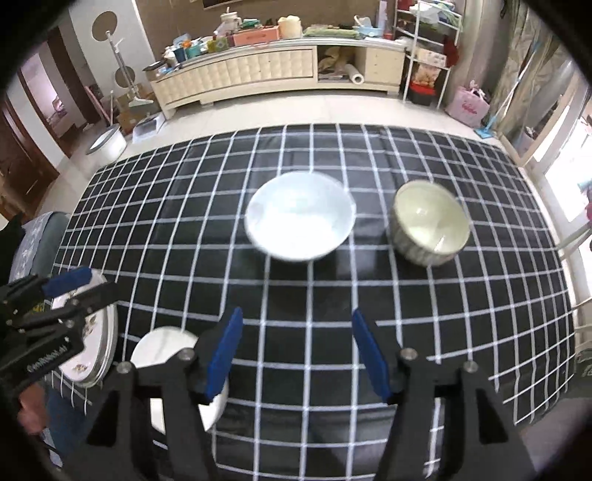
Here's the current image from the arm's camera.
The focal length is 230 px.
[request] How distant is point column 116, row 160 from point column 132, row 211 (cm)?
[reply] ~141.5 cm.
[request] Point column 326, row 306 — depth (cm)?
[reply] ~24.7 cm.
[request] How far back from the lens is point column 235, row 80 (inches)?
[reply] ~44.9 in.
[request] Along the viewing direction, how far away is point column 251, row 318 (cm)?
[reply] ~24.6 cm.
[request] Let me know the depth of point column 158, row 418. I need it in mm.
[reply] ~164 mm.
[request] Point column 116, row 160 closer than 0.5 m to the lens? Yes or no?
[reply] No.
